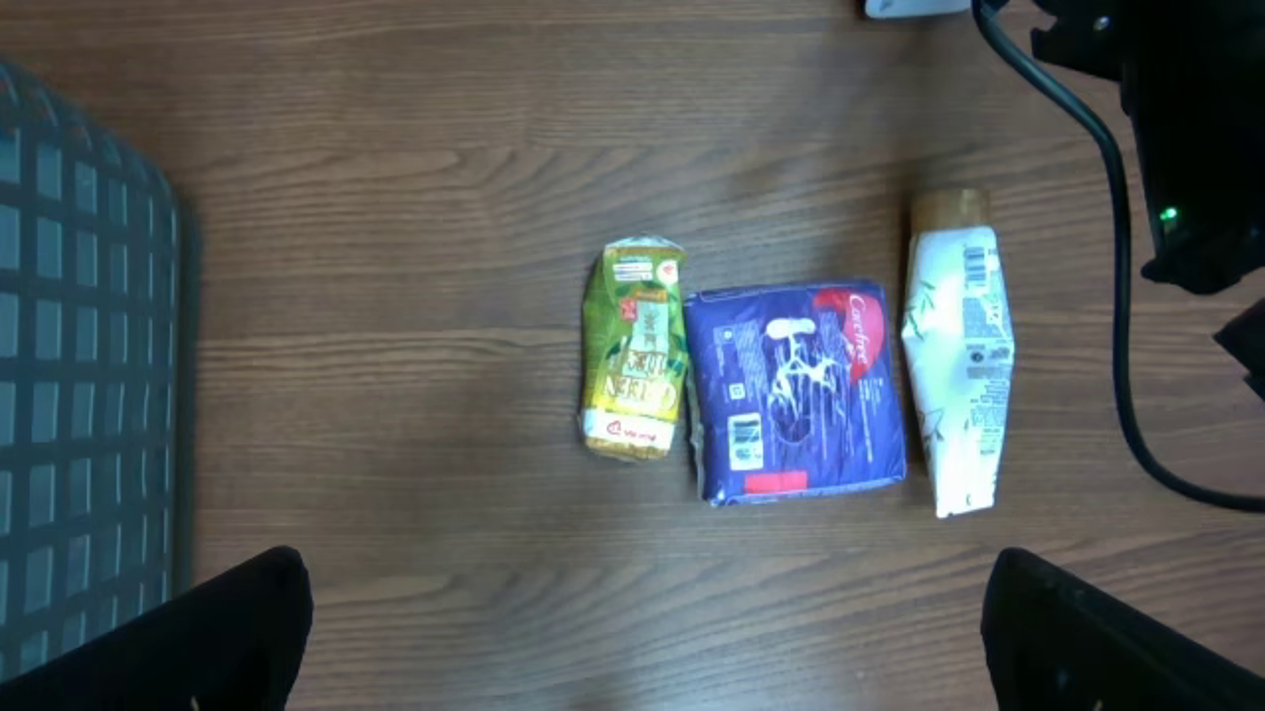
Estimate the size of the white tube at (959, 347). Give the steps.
Actual span ~ 20.6 cm
Opposite edges: (933, 193), (986, 507)
Span in the image = sqrt((986 - 933)**2 + (507 - 193)**2) = 318 px
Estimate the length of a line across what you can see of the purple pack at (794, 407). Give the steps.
Actual span ~ 12.3 cm
Opposite edges: (782, 287), (804, 493)
Span in the image = sqrt((804 - 782)**2 + (493 - 287)**2) = 207 px
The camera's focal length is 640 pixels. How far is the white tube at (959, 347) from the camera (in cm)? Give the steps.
Distance from the camera = focal length * actual span / span in the image = 640 * 20.6 / 318 = 41.5 cm
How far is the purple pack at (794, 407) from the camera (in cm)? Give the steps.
Distance from the camera = focal length * actual span / span in the image = 640 * 12.3 / 207 = 38.0 cm
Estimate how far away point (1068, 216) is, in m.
0.45
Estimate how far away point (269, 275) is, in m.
0.43
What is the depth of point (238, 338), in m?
0.42
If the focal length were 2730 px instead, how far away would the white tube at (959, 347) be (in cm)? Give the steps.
Distance from the camera = focal length * actual span / span in the image = 2730 * 20.6 / 318 = 176.8 cm
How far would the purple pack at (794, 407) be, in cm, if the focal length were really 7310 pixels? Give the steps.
Distance from the camera = focal length * actual span / span in the image = 7310 * 12.3 / 207 = 434.4 cm
